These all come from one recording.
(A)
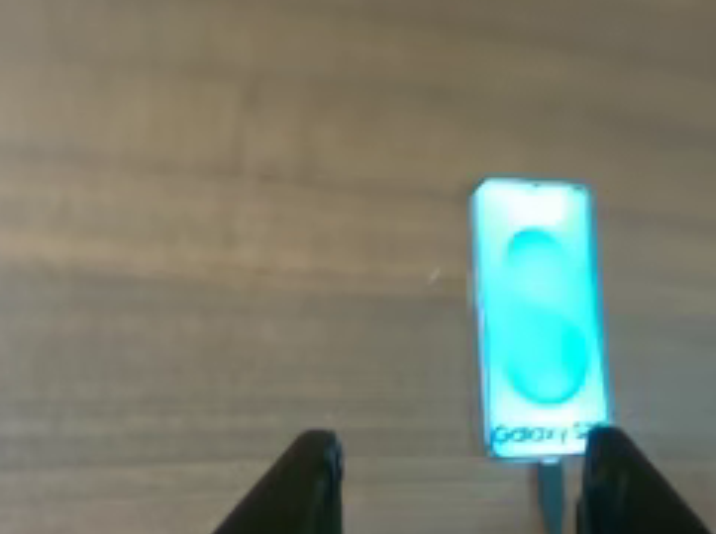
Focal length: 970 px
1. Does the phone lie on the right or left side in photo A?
right
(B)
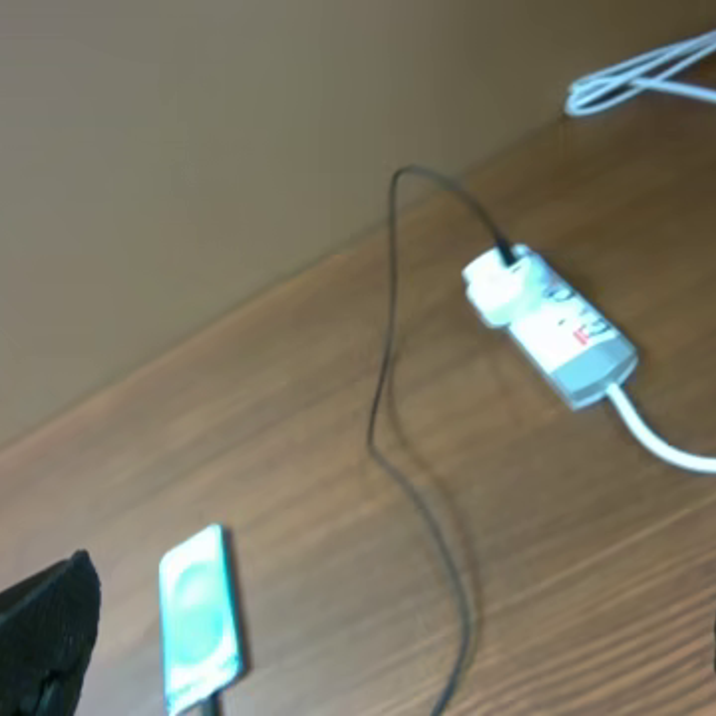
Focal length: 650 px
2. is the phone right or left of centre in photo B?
left
